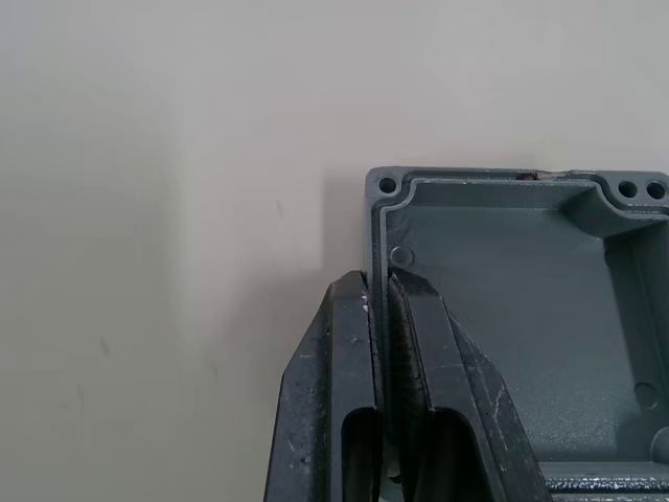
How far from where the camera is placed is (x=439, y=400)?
0.058 metres

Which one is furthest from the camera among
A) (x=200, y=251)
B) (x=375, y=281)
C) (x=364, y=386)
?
(x=200, y=251)

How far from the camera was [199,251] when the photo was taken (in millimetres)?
109

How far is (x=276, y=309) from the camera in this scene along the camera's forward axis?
4.16 inches

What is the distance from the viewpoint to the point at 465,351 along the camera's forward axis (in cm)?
6.7

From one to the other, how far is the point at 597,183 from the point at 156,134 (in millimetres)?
117

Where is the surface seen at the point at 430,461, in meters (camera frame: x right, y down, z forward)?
(0.014, 0.032, 0.061)

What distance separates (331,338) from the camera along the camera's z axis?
0.068 metres

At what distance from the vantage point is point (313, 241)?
0.111 meters

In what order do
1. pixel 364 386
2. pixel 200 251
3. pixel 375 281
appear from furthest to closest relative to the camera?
pixel 200 251 → pixel 375 281 → pixel 364 386

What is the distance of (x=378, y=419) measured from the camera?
0.060 meters

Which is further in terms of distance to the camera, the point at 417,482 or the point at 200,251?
the point at 200,251

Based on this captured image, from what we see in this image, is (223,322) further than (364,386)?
Yes

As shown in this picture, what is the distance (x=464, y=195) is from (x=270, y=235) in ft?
0.168

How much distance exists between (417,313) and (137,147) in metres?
0.093

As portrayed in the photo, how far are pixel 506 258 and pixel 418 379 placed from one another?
0.184ft

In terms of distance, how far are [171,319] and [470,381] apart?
2.93 inches

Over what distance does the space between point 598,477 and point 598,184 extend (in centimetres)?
6.4

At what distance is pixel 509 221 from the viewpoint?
108 mm

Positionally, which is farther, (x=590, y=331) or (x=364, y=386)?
(x=590, y=331)

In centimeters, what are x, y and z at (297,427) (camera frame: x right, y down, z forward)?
(-0.5, 2.5, 5.7)

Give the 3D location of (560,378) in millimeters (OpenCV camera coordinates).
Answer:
(53, 30, 95)

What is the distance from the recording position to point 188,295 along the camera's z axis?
0.106 meters
